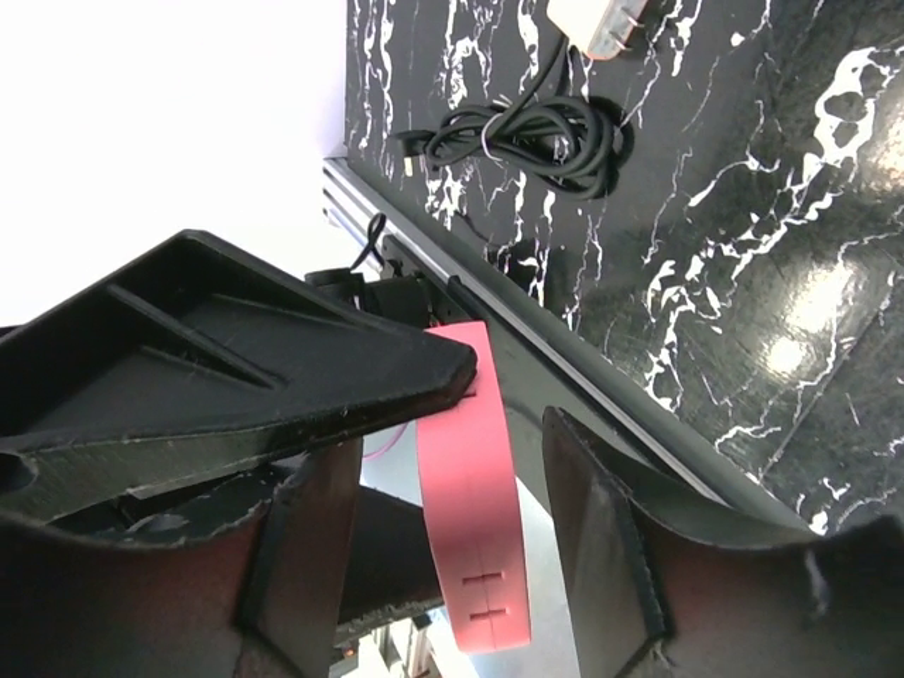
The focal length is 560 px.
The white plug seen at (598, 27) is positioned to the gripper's right.
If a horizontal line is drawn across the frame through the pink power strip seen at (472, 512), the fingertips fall above it.
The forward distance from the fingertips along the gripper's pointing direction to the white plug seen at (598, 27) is 23.7 cm.
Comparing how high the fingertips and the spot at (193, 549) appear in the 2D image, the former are higher.
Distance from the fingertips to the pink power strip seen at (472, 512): 5.6 cm.
